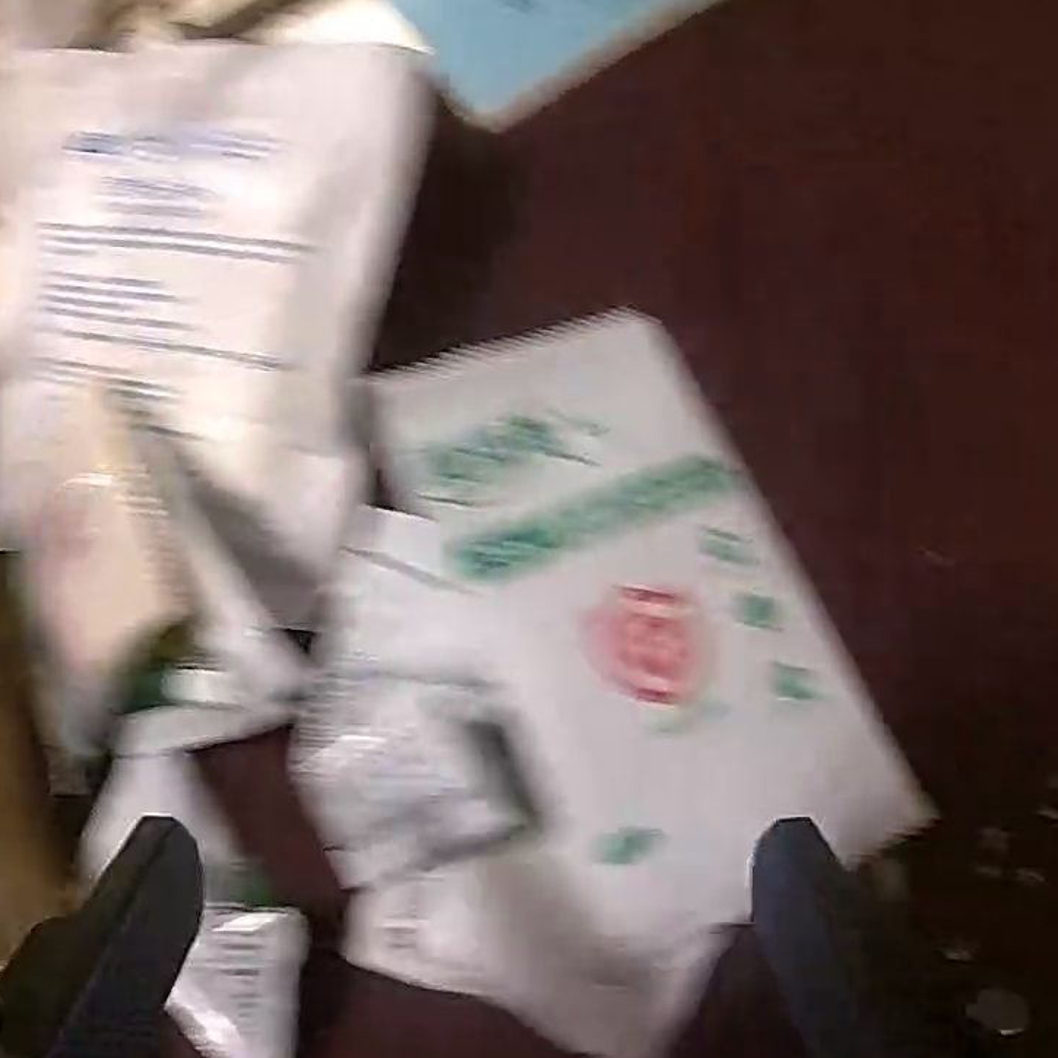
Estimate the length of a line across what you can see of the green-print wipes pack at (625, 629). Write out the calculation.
Actual size ≈ 6.6 cm
Edge pixels: (502, 694), (786, 547)
Apparent size = √((786 − 502)² + (694 − 547)²) = 320 px
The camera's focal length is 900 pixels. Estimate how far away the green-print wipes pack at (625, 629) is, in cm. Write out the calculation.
Distance = focal length × actual size ÷ apparent size = 900 × 6.6 ÷ 320 = 18.6 cm
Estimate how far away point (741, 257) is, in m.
0.18
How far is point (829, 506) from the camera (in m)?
0.17
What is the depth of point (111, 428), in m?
0.20
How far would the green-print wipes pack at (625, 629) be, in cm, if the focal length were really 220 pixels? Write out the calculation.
Distance = focal length × actual size ÷ apparent size = 220 × 6.6 ÷ 320 = 4.5 cm
